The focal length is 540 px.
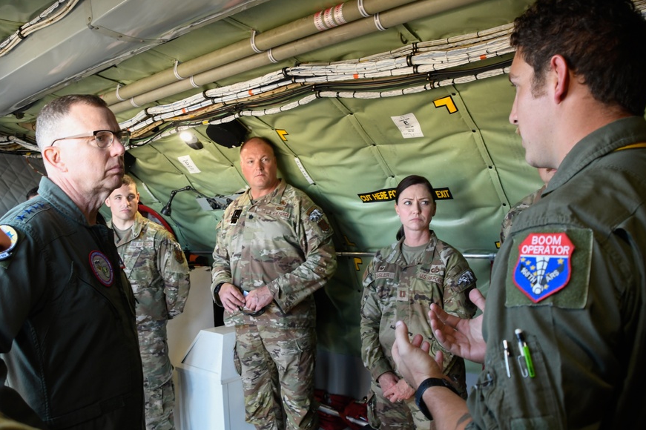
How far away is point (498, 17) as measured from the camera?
7.97 feet

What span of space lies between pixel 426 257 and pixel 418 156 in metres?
0.68

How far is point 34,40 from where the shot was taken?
2809 mm

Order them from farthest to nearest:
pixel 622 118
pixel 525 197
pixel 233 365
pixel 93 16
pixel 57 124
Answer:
pixel 233 365 > pixel 525 197 > pixel 93 16 > pixel 57 124 > pixel 622 118

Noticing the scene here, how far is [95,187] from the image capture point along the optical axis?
1.98 metres

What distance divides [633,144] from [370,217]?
2948 millimetres

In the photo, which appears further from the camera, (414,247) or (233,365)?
(233,365)

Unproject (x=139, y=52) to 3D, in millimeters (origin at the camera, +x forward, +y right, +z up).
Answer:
(2796, -948, 838)

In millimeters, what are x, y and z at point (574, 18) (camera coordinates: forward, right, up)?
(1163, 536, 418)

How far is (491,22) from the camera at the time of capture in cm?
248

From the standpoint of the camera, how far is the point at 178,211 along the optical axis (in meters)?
5.50

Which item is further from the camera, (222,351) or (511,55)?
(222,351)

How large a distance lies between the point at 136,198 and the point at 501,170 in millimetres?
2796

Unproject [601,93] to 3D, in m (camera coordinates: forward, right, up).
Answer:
(1.14, 0.58, 0.25)

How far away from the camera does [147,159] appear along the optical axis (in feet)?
16.4

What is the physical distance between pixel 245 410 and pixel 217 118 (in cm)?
210

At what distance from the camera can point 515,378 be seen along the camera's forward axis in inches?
37.7

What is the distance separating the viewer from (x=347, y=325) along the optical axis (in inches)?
177

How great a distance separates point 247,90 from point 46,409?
7.62 feet

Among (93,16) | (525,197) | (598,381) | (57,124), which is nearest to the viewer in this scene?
(598,381)

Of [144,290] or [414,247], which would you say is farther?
[144,290]

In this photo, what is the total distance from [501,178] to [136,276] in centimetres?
268

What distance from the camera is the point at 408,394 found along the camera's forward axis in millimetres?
2914
